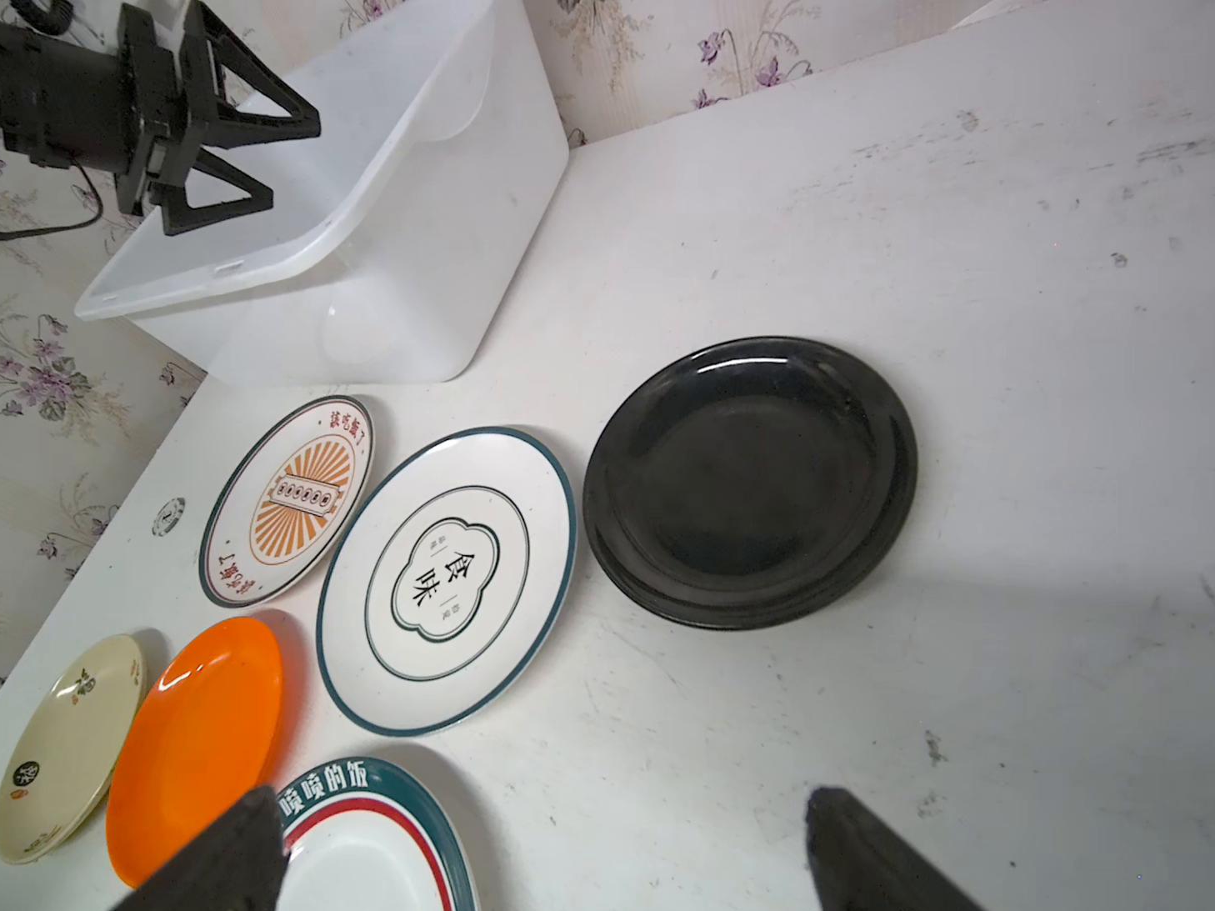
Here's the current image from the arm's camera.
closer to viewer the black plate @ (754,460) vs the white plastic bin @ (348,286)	The black plate.
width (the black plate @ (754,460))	14.7 centimeters.
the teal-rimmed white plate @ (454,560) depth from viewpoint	33.8 centimeters.
